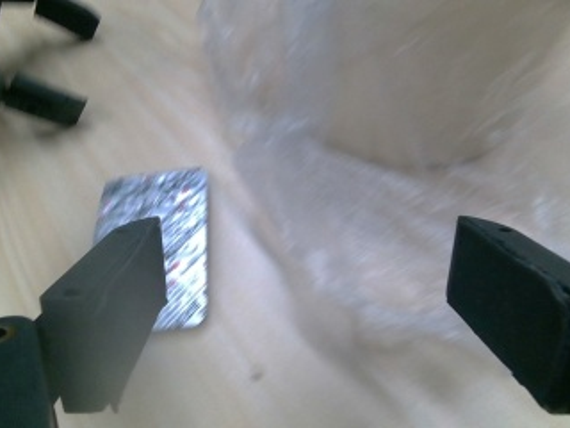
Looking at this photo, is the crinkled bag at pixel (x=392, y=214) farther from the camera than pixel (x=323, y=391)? Yes.
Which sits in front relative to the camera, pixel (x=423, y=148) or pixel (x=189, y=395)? pixel (x=189, y=395)
